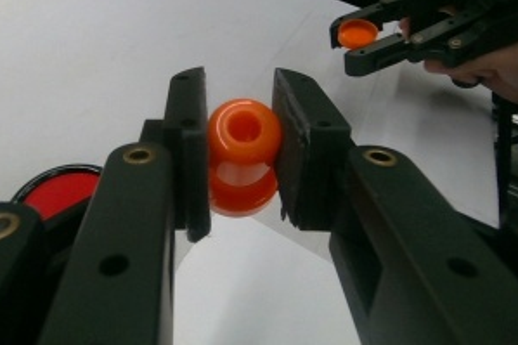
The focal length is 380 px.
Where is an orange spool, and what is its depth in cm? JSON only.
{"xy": [245, 132], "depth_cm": 10.3}
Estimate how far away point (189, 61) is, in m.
0.325
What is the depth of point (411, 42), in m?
0.248
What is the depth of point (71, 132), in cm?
25.1
